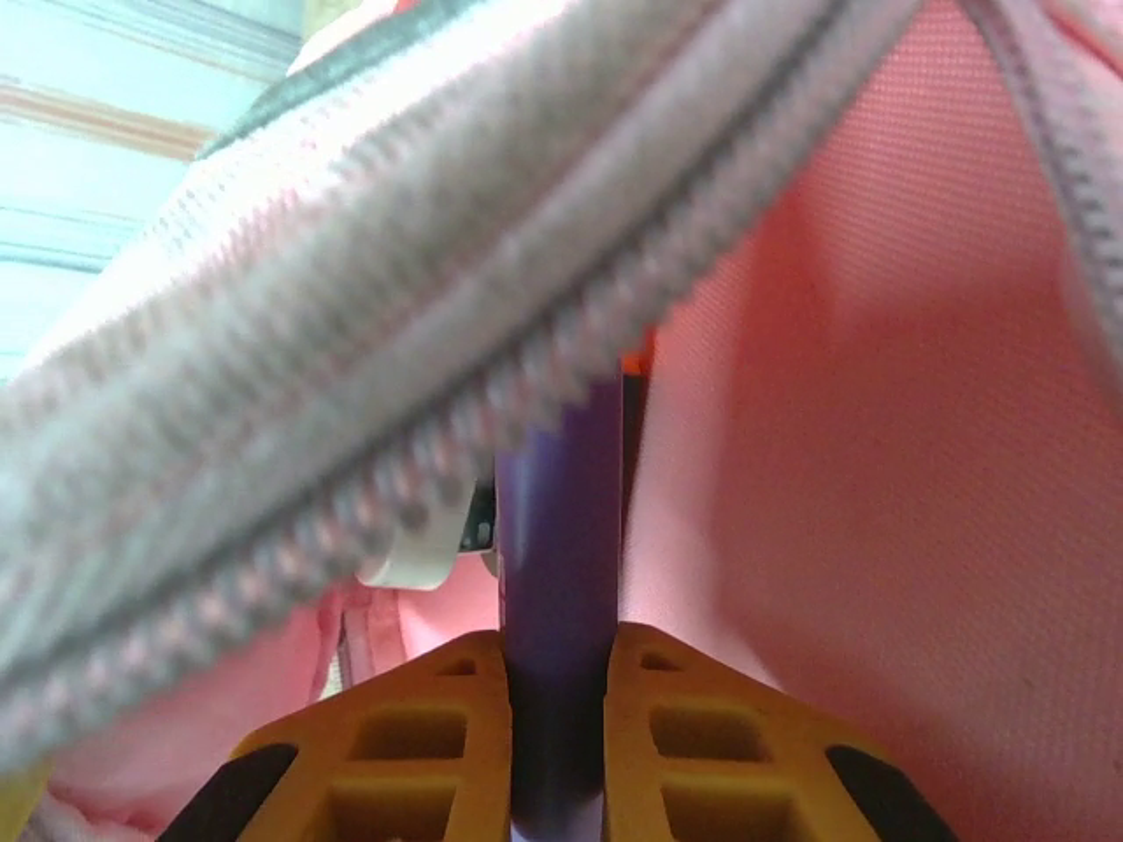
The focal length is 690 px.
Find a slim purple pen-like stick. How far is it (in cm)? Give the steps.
Pixel: (558, 486)
Endpoints: (504, 608), (616, 610)
Size in pixels = sqrt((616 - 504)^2 + (610 - 608)^2) = 112 px
Actual size ≈ 1.3 cm
Distance = focal length * actual size / size in pixels = 690 * 1.3 / 112 = 8.0 cm
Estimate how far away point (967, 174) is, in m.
0.08
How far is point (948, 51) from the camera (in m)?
0.08
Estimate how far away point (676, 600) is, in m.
0.12
